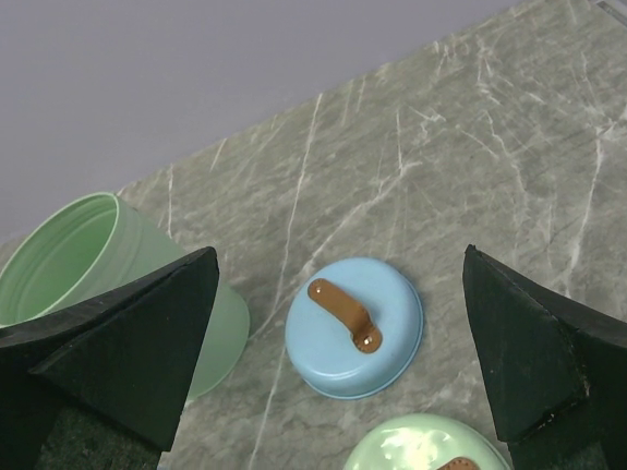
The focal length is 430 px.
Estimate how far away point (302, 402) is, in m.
0.319
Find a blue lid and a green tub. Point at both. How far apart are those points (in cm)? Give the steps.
Blue lid: at (353, 328), depth ≈ 29.7 cm
Green tub: at (94, 274), depth ≈ 26.0 cm
Offset across the image ≈ 16.5 cm
Depth offset = 29.7 - 26.0 = 3.7 cm
Distance = √(offset across the image² + depth offset²) = √(16.5² + 3.7²) = 16.9 cm
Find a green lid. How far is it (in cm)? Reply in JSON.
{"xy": [432, 452], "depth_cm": 24.4}
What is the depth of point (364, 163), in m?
0.455
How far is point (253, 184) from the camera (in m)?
0.509
